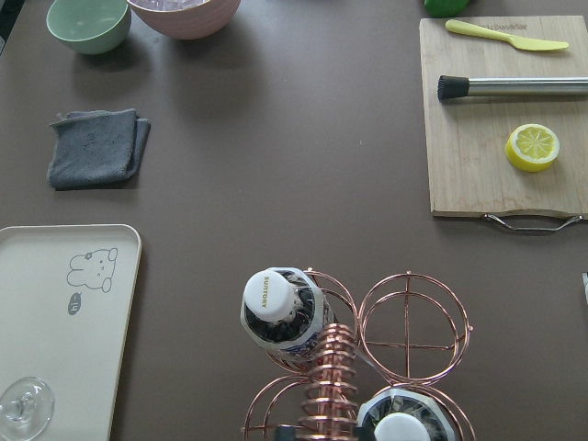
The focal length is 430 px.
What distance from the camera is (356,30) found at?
0.68 meters

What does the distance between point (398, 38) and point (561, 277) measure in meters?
0.42

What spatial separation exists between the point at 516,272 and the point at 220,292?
1.167ft

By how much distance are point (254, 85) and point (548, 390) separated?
1.794ft

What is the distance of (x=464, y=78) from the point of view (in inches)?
22.63

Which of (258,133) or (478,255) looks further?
(258,133)

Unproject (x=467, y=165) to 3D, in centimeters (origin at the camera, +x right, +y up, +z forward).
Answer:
(22.3, 7.4, 55.2)

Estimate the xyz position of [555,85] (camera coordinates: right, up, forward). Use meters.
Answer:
(0.348, 0.183, 0.568)

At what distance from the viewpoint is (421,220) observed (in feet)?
1.77

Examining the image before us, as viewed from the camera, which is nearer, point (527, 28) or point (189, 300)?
point (189, 300)

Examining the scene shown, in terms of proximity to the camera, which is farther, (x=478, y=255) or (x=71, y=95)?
(x=71, y=95)

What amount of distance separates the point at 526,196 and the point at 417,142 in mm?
153

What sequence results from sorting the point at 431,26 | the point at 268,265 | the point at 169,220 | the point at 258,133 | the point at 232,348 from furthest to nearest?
1. the point at 431,26
2. the point at 258,133
3. the point at 169,220
4. the point at 268,265
5. the point at 232,348

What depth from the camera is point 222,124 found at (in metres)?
0.63

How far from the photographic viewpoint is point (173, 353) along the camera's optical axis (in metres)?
0.50

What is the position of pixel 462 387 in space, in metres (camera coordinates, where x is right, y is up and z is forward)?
(0.181, -0.177, 0.459)

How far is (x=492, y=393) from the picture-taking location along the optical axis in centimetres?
45.4

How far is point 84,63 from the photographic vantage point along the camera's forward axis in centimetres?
70.4

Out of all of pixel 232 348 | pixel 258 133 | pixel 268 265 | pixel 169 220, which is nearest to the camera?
pixel 232 348

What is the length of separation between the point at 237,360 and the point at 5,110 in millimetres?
551

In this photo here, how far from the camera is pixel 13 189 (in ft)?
2.02

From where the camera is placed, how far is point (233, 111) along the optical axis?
637mm

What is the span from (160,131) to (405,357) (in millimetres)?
459
